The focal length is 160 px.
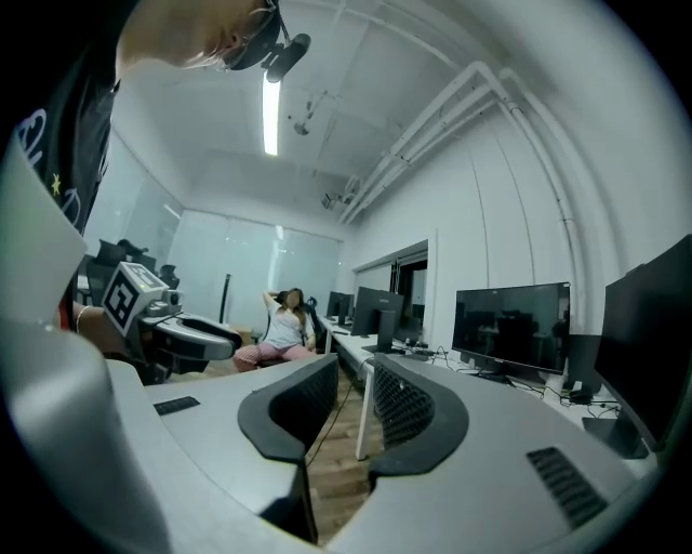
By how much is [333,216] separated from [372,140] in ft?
5.769

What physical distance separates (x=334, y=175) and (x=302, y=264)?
86.57 inches

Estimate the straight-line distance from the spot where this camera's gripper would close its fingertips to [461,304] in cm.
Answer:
100.5

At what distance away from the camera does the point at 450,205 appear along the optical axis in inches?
51.32

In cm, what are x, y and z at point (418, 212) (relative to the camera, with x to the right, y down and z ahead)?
(74.7, -71.7, 172.5)

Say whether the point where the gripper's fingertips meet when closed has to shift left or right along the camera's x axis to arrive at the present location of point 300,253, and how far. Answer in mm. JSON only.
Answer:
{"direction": "left", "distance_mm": 1067}

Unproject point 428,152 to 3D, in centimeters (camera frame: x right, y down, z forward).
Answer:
(94.0, -154.3, 165.1)

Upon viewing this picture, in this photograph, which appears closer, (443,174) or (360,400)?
(443,174)

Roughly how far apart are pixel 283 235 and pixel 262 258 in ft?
2.045

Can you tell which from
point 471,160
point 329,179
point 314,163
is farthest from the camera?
point 329,179

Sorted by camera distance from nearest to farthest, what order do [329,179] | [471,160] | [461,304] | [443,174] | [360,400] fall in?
[461,304], [471,160], [443,174], [360,400], [329,179]

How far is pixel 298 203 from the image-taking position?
324.1 cm

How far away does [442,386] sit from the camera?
0.204 ft

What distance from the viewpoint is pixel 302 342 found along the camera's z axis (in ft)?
5.432

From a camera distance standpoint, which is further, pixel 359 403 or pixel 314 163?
pixel 314 163

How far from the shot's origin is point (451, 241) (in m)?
1.257

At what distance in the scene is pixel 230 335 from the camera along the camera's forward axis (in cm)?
19.5

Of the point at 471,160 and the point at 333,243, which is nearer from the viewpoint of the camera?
the point at 471,160

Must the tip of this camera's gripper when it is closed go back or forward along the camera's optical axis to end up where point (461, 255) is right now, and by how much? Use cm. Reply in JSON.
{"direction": "forward", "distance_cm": 103.9}

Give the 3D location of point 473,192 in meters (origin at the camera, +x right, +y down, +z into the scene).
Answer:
(0.975, -0.681, 1.073)

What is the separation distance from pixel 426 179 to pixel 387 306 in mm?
1551

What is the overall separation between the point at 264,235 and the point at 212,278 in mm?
1319

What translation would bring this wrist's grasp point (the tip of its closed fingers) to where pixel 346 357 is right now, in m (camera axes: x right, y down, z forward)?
(-0.121, 1.479, 2.754)

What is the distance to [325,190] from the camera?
11.329 ft

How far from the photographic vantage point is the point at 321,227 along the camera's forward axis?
11.084 ft

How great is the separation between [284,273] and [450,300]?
2.829 m

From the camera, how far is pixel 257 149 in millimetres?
2471
